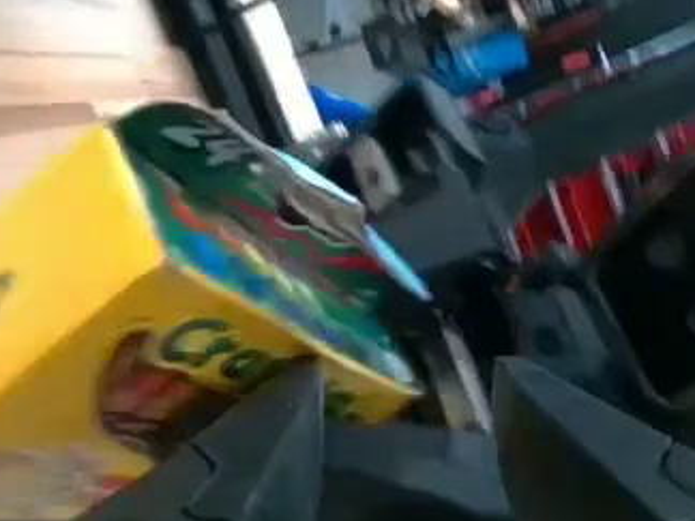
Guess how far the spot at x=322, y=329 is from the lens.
roughly 0.107 m
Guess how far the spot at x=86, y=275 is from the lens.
roughly 0.082 m
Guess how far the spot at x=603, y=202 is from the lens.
roughly 3.911 m
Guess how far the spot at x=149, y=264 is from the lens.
roughly 0.078 m
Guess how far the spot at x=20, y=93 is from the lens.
roughly 0.336 m
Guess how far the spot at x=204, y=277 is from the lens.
roughly 0.084 m
